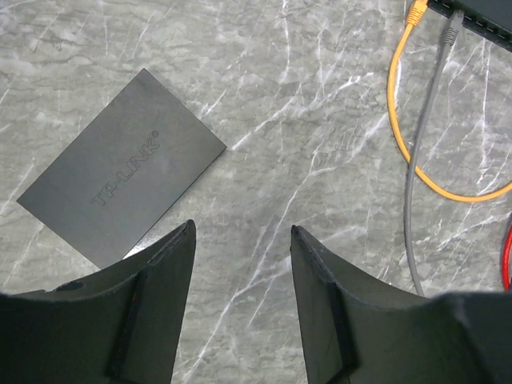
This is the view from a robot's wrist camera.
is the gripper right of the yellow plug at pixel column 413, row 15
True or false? False
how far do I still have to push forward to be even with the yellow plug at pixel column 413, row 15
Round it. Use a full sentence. Moving straight along its axis, the tool tip reaches the level of the yellow plug at pixel column 413, row 15 after 0.26 meters.
